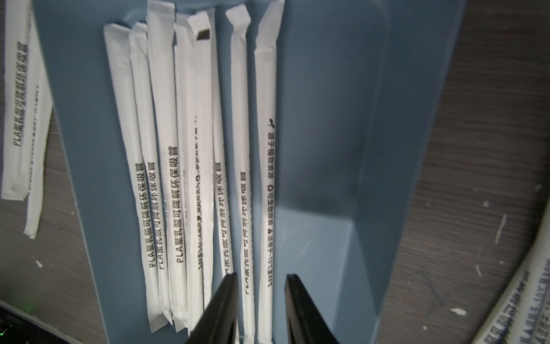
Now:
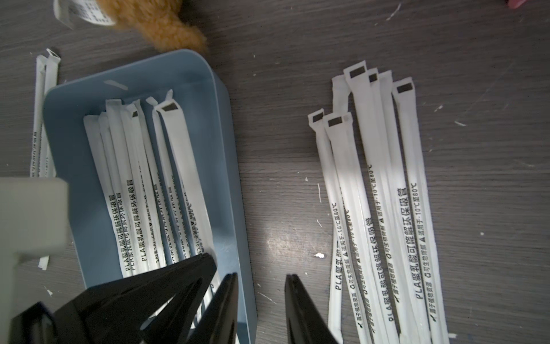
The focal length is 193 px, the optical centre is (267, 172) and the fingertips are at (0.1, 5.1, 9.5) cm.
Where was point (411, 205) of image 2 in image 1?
out of view
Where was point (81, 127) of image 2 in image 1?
[100, 44]
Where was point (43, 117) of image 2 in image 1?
[33, 10]
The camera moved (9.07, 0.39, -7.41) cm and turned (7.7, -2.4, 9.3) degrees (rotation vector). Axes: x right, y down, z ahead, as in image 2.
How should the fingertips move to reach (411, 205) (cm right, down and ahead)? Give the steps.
In image 1: out of view, so can't triangulate
Estimated depth ≈ 15.0 cm
Right of the camera ≈ 11.3 cm
Down from the camera ≈ 2.4 cm
Offset = (right, down, depth) − fingertips = (11.3, 2.4, 15.0) − (0.1, 5.1, 9.5) = (11.2, -2.7, 5.5) cm
Between the fingers? no
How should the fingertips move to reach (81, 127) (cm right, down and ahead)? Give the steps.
In image 1: (100, 44)
Lens distortion: small
Corrected for the turn = (100, 44) rotated by (-7.7, 2.4, -9.3) degrees = (109, 106)
Parallax in x = 109 − 81 = 28 px
Pixels from centre = 109 − 267 = -158 px
Depth = (focal length × move right − pixels from centre × move ahead) ÷ parallax = (193 × 9.07 − (-158) × (-7.41)) ÷ 28 = (1750.51 − 1170.78) ÷ 28 = 579.73 ÷ 28 = 20.7 cm
Right of the camera ≈ -19.9 cm
Down from the camera ≈ -4.5 cm
Offset = (right, down, depth) − fingertips = (-19.9, -4.5, 20.7) − (0.1, 5.1, 9.5) = (-20.0, -9.6, 11.2) cm
Between the fingers? no
